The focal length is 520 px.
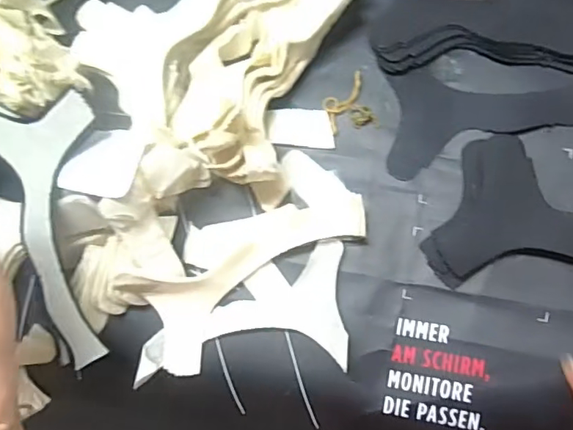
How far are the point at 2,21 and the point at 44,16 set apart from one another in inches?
1.31

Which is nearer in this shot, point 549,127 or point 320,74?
point 549,127

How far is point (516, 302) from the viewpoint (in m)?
0.348

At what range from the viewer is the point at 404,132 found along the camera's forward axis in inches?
15.47

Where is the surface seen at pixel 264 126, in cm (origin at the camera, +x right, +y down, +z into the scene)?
(-1.3, -6.2, 40.4)

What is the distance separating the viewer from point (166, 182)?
0.383m

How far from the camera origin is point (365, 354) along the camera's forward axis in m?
0.361

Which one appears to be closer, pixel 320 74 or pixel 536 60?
pixel 536 60

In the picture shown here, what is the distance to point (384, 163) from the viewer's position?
39.1 centimetres

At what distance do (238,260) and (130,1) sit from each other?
23.4 cm

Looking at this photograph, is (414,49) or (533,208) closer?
(533,208)

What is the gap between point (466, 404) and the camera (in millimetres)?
338

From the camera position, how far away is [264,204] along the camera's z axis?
0.403 metres

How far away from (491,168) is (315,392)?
0.675 ft

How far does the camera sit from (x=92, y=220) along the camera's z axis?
1.305ft

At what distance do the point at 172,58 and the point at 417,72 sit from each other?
0.179 metres

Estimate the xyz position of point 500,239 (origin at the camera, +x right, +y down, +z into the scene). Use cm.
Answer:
(15.2, 1.8, 35.5)

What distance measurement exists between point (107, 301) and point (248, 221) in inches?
4.66

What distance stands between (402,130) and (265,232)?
0.127 m

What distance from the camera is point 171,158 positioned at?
1.253ft

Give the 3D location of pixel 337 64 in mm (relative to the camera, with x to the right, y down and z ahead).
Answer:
(43, -113, 422)
